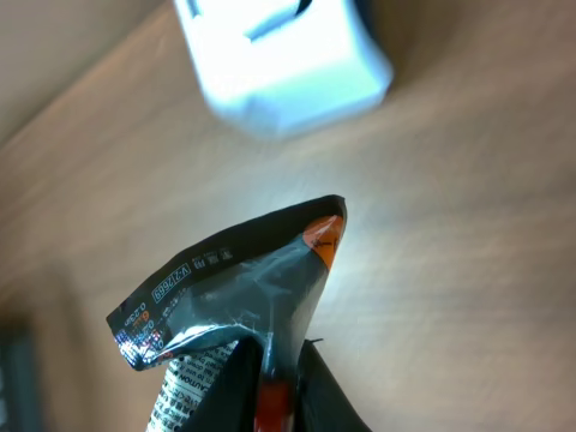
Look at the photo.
For this image, determine the depth of the scanner @ (287, 60).
approx. 0.180m
What's the camera's distance to the spot at (7, 33)?
approx. 0.355m
Please give distance of the spot at (311, 95) from the scanner @ (287, 60).
approx. 0.028m
Say which is more distant from the camera: the spot at (107, 22) or the spot at (424, 196).
the spot at (107, 22)
Farther one, the spot at (310, 352) or the spot at (311, 95)?
the spot at (311, 95)
Relative to the spot at (237, 91), how far back does the spot at (12, 142) sit?
approx. 0.341m
Find the real distance, not the image one, between the spot at (310, 352) and the spot at (7, 33).
approx. 0.432m
Find the real distance, not the image one, between the spot at (424, 196) and the spot at (12, 142).
approx. 0.585m
